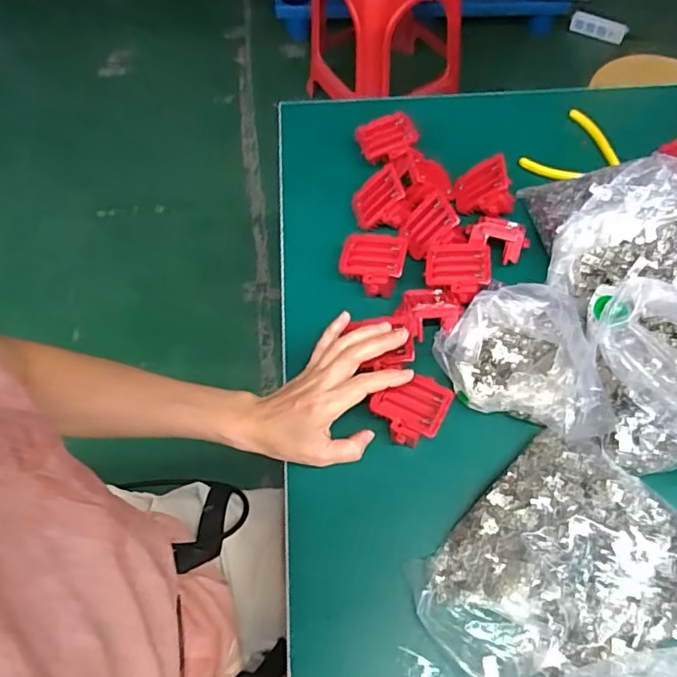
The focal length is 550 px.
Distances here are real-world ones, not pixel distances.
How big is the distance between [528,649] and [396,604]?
11.1 centimetres

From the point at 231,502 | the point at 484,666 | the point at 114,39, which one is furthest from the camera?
the point at 114,39

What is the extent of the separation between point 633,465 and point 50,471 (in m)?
0.43

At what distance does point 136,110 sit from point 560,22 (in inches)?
57.49

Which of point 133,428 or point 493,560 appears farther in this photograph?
point 133,428

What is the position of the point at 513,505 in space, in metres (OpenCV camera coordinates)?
(0.148, 0.140, 0.435)

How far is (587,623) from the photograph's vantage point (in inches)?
15.47

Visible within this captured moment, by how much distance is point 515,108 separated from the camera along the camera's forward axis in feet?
2.30

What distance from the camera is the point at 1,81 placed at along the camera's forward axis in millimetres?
1975

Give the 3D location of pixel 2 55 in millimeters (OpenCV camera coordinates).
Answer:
(-1094, -932, 2030)

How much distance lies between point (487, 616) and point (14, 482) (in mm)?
352

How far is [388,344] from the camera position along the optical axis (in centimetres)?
46.2

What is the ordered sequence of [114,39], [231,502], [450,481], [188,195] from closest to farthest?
[450,481]
[231,502]
[188,195]
[114,39]

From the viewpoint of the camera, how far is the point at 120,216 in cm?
168.0

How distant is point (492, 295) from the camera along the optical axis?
1.705ft

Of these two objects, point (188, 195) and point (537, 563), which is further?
point (188, 195)

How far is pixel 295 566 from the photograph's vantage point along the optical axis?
474mm

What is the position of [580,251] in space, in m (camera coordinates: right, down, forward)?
(0.243, -0.085, 0.523)

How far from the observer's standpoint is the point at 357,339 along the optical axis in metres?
0.47

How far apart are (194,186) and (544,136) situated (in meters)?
1.23

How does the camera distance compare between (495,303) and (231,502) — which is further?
(231,502)

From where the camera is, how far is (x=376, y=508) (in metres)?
0.49

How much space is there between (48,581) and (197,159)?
167.3 cm
